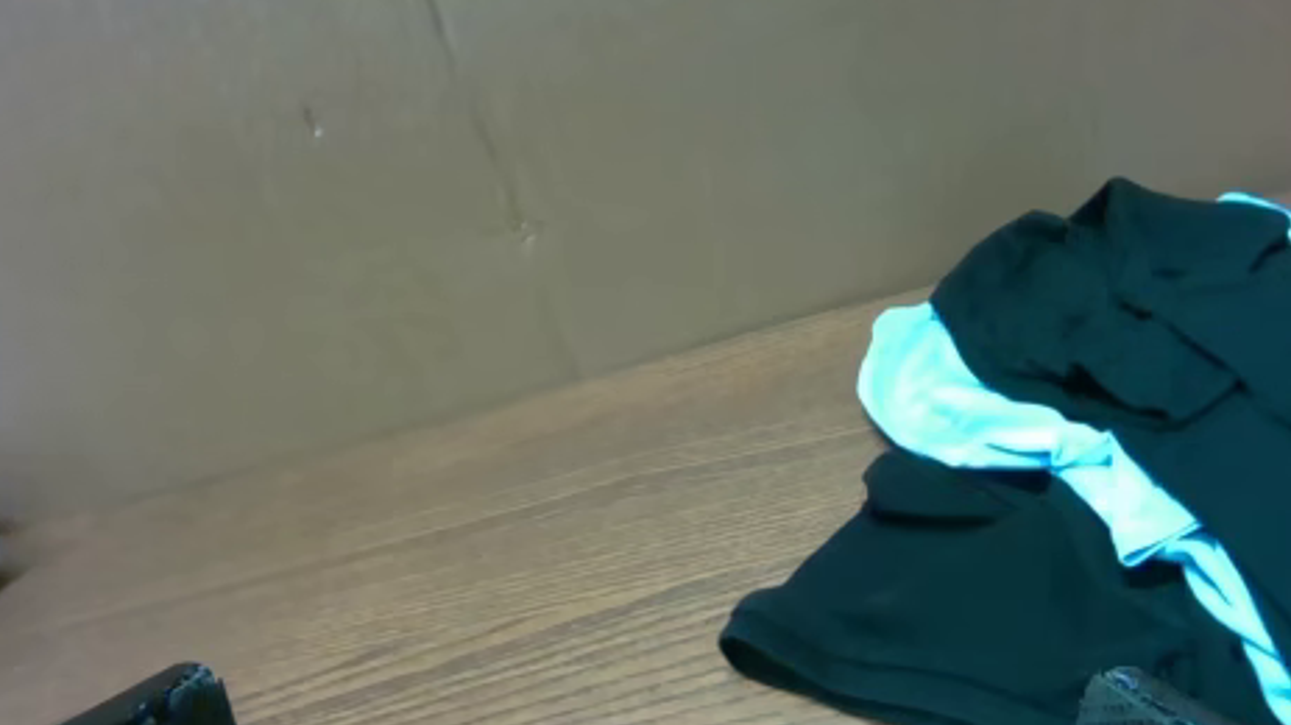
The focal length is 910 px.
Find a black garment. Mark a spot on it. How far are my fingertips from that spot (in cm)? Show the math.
Where the fingertips would meet: at (651, 715), depth: about 9.5 cm
Black garment: at (943, 626), depth: about 32.9 cm
Ahead = object depth - fingertip depth = 32.9 - 9.5 = 23.4 cm
Right of the fingertips: about 10.6 cm
Down from the fingertips: about 5.4 cm
Total distance = sqrt(ahead^2 + right^2 + down^2) = sqrt(23.4^2 + 10.6^2 + 5.4^2) = 26.3 cm
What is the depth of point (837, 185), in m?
0.582
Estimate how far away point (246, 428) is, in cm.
67.8
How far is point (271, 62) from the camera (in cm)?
54.4
